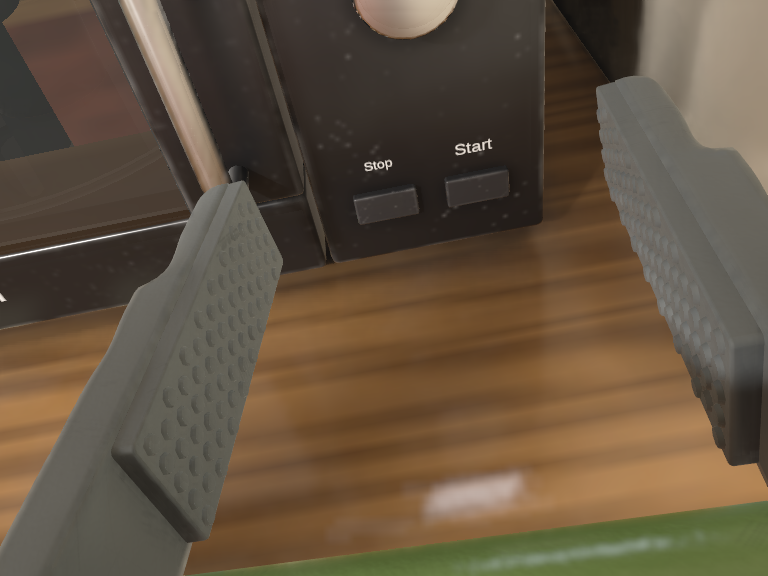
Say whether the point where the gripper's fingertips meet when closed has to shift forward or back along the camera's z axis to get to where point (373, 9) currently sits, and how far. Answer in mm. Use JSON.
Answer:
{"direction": "forward", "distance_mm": 93}

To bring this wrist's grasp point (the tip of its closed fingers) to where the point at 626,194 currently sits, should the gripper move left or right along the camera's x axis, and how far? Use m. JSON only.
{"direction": "right", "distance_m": 0.033}

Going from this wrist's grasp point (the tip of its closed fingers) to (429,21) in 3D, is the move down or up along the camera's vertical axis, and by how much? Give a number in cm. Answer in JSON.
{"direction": "up", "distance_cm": 7.0}

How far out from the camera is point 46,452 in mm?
315

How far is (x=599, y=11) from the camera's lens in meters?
0.454

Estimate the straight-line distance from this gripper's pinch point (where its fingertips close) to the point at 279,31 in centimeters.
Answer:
14.6

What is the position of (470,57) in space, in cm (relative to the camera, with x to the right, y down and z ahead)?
(3.5, -9.4, 27.7)

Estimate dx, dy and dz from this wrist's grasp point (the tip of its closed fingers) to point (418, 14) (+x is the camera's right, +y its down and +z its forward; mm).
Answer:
(4, -71, 96)

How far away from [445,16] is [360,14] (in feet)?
0.100

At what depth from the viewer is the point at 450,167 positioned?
1.031ft

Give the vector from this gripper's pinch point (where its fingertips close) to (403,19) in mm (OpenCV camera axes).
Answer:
(-2, -70, 96)

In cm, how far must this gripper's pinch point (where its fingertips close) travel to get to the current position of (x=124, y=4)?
12.4

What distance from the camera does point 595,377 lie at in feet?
0.970

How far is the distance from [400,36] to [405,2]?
0.040ft

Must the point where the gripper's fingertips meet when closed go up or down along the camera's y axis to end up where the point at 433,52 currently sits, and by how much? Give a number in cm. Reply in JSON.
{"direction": "up", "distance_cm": 7.0}

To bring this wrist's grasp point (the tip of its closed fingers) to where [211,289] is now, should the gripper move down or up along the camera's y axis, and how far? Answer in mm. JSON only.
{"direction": "down", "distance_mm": 26}

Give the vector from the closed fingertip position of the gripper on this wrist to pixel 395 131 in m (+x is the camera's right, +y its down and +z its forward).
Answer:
(-0.003, -0.043, 0.154)

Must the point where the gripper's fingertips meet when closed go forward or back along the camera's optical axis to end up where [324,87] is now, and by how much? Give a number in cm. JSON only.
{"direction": "forward", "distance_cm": 13.5}

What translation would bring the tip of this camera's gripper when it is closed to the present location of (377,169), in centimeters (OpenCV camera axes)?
(-1.1, -2.9, 16.7)
